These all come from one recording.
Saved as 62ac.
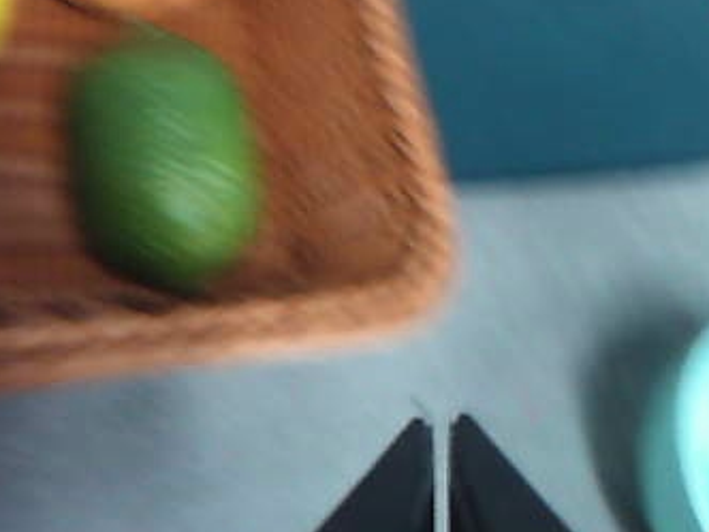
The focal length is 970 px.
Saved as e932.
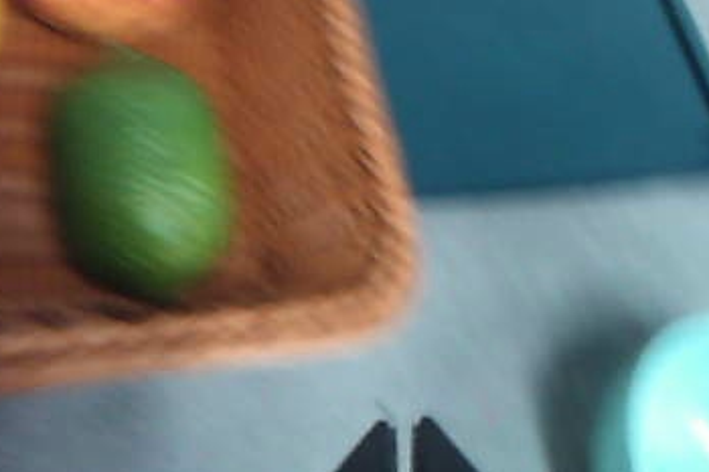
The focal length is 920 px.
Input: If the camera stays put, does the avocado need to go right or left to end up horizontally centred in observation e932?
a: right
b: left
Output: a
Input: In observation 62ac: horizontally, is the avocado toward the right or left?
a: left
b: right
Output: a
